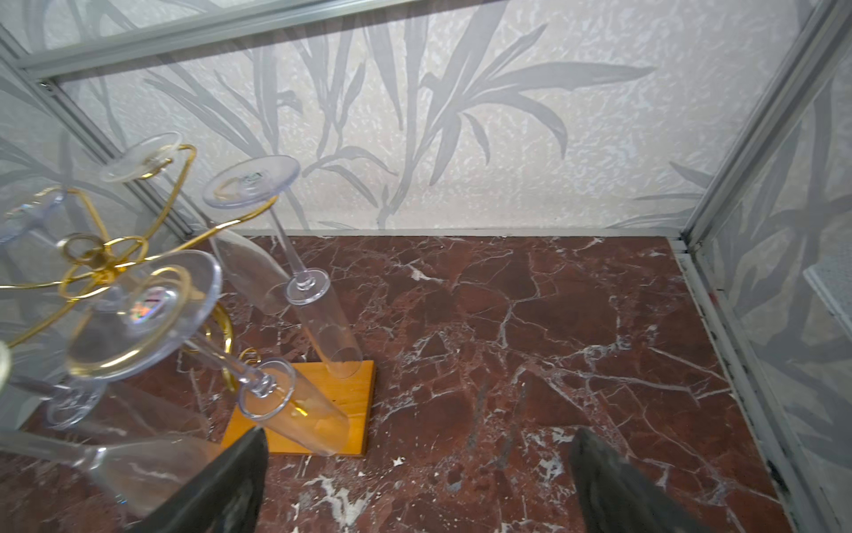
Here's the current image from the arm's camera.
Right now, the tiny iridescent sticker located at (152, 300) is 15 cm from the gripper tips.
